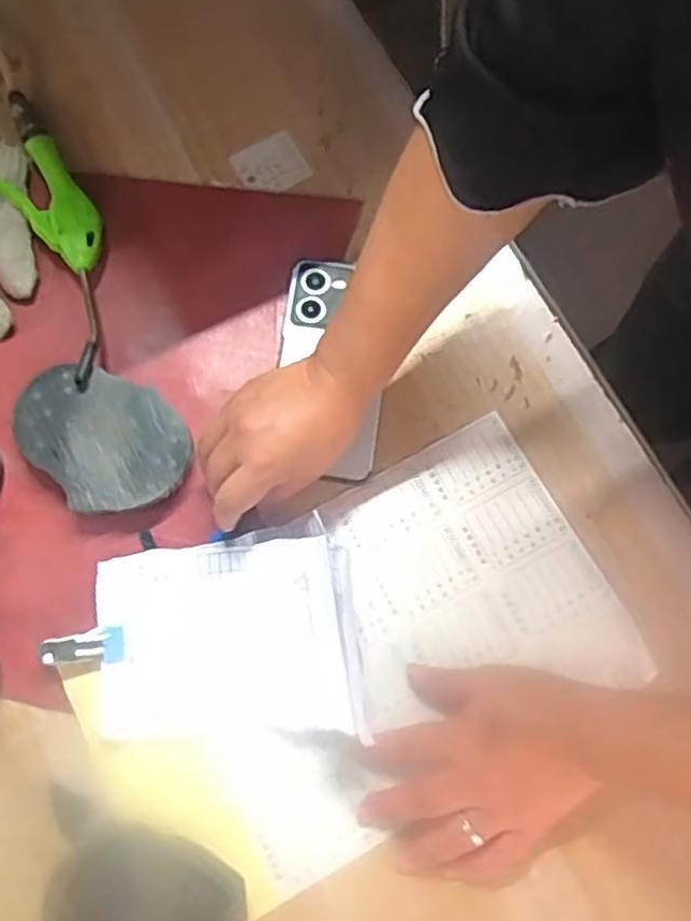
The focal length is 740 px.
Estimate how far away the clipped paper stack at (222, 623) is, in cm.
48.5
